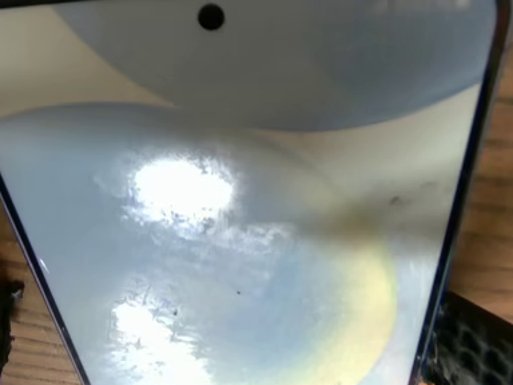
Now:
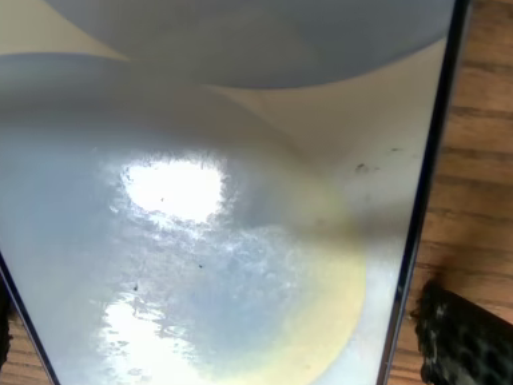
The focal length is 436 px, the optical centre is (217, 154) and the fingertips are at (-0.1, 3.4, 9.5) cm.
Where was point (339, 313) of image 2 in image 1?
[370, 334]
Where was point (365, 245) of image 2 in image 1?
[395, 267]
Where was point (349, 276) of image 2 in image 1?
[381, 301]
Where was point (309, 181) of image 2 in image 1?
[344, 212]
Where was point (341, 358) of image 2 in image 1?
[371, 375]
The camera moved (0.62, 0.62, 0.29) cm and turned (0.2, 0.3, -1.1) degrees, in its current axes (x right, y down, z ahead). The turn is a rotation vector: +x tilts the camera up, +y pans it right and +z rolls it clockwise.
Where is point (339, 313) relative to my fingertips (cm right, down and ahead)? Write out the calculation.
Match in image 1: (370, 334)
Lens distortion: small
Without the rotation = (370, 334) rotated by (-0.2, -0.3, 1.1) degrees = (364, 338)
Parallax in x = 364 - 339 = 25 px
Pixels from centre = 364 - 217 = 147 px
Depth = (focal length * move right - pixels from centre * move ahead) / parallax = (436 * 0.62 - 147 * 0.29) / 25 = (270.32 - 42.63) / 25 = 227.69 / 25 = 9.1 cm
Right of the camera = (x - centre x) * depth / focal length = (339 - 217) * 9.1 / 436 = 2.5 cm
Down from the camera = (y - centre y) * depth / focal length = (313 - 154) * 9.1 / 436 = 3.3 cm
Offset = (right, down, depth) - fingertips = (2.5, 3.3, 9.1) - (-0.1, 3.4, 9.5) = (2.6, -0.1, -0.4) cm
If I closed now, would that point be between the fingertips? maybe
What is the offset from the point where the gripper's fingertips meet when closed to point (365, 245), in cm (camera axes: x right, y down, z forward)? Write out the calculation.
Match in image 1: (395, 267)
Lens distortion: small
Without the rotation = (395, 267) rotated by (-0.2, -0.3, 1.1) degrees = (390, 272)
Parallax in y = 272 - 245 = 27 px
Pixels from centre = 272 - 154 = 118 px
Depth = (focal length * move down - pixels from centre * move ahead) / parallax = (436 * 0.62 - 118 * 0.29) / 27 = (270.32 - 34.22) / 27 = 236.1 / 27 = 8.7 cm
Right of the camera = (x - centre x) * depth / focal length = (365 - 217) * 8.7 / 436 = 3.0 cm
Down from the camera = (y - centre y) * depth / focal length = (245 - 154) * 8.7 / 436 = 1.8 cm
Offset = (right, down, depth) - fingertips = (3.0, 1.8, 8.7) - (-0.1, 3.4, 9.5) = (3.1, -1.6, -0.8) cm
If I closed now, would that point be between the fingertips? maybe
